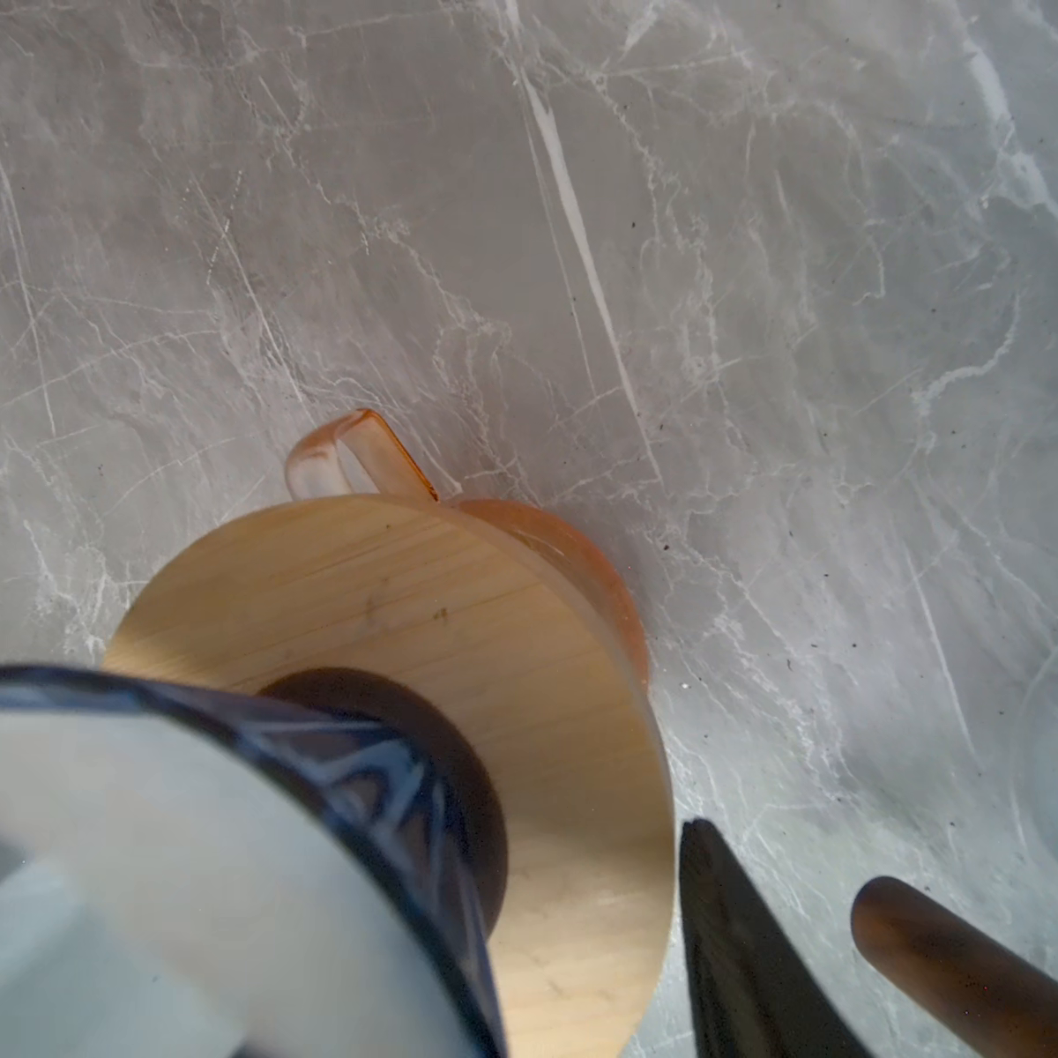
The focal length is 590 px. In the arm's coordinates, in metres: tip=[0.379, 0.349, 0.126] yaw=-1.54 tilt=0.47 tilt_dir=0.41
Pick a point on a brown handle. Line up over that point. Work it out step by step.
Brown handle: at (965, 971)
Going straight down, the gripper lands at: (568, 819)
Error right in the picture ≈ 0.083 m
Error up in the picture ≈ -0.047 m
Picture right, in the arm's axes = (cos(yaw), sin(yaw)) = (cos(-1.54), sin(-1.54)) = (0.031, -1.000)
Picture up, in the arm's axes = (-sin(yaw), cos(yaw)) = (1.000, 0.031)
Move = error right × picture right + error up × picture up = 0.083 × (0.031, -1.000) + (-0.047) × (1.000, 0.031) = (-0.044, -0.084) m
Target = tip + move = (0.379, 0.349) + (-0.044, -0.084) = (0.335, 0.265) m
Length of the move = √((-0.044)² + (-0.084)²) = 0.095 m
Lined up to begin with (within 0.02 m)? 0.095 ≥ 0.02, so no
